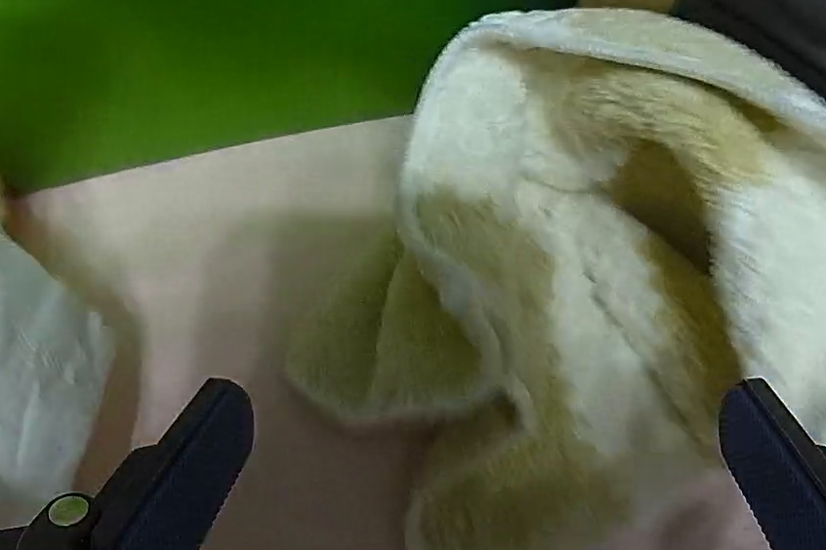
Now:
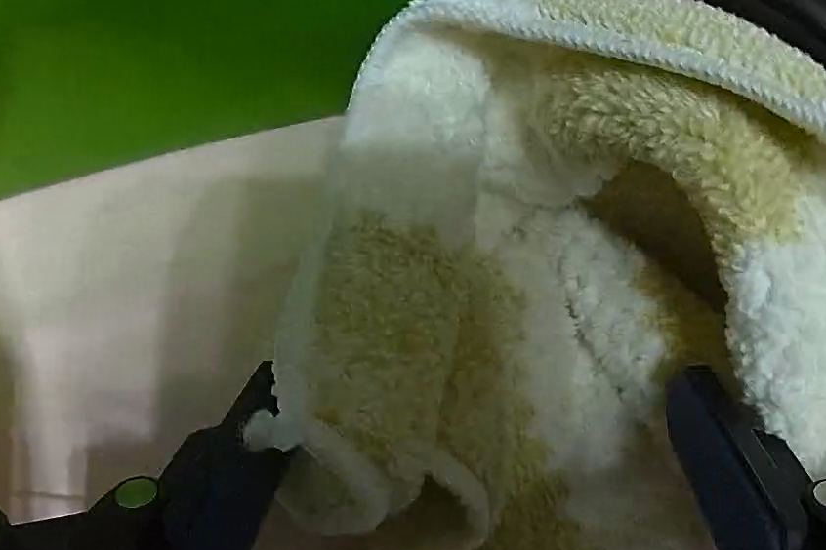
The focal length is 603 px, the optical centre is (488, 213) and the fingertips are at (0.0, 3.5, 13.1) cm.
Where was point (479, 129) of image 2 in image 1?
[520, 125]
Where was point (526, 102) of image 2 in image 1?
[555, 101]
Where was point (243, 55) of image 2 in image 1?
[324, 60]
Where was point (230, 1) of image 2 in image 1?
[317, 16]
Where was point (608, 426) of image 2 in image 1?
[619, 369]
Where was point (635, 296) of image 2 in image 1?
[640, 262]
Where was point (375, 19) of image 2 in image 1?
[437, 36]
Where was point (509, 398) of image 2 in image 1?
[540, 344]
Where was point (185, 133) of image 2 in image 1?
[271, 124]
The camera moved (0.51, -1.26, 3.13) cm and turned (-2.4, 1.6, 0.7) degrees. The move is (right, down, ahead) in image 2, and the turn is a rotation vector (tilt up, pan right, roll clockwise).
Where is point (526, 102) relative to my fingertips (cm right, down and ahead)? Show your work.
Match in image 1: (555, 101)
Lens distortion: too large to triangulate
Estimated depth ~ 11.2 cm
Right of the camera = (x - centre x) * depth / focal length = (526 - 488) * 11.2 / 603 = 0.7 cm
Down from the camera = (y - centre y) * depth / focal length = (102 - 213) * 11.2 / 603 = -2.1 cm
Offset = (right, down, depth) - fingertips = (0.7, -2.1, 11.2) - (0.0, 3.5, 13.1) = (0.7, -5.6, -1.9) cm
Between the fingers? no
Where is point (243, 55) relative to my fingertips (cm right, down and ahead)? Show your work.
Match in image 1: (324, 60)
Lens distortion: too large to triangulate
Estimated depth ~ 12.7 cm
Right of the camera ~ -5.6 cm
Down from the camera ~ -3.6 cm
Offset = (right, down, depth) - fingertips = (-5.6, -3.6, 12.7) - (0.0, 3.5, 13.1) = (-5.6, -7.1, -0.4) cm
Between the fingers? no
